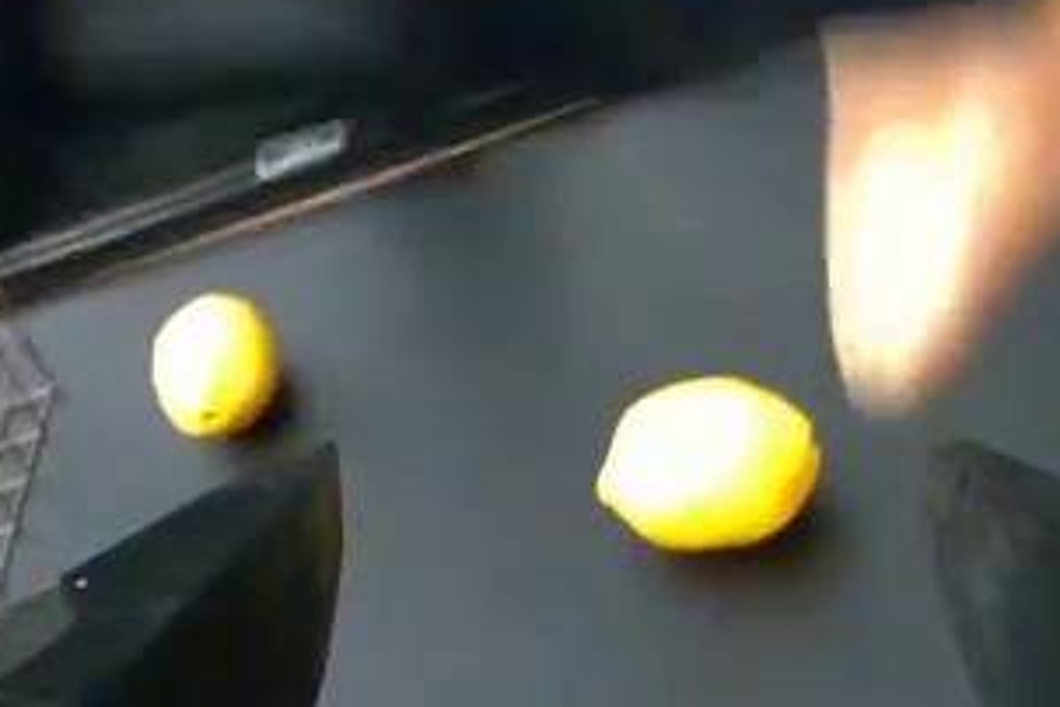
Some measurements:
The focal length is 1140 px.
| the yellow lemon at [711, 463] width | 69 mm |
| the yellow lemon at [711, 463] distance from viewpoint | 353 mm |
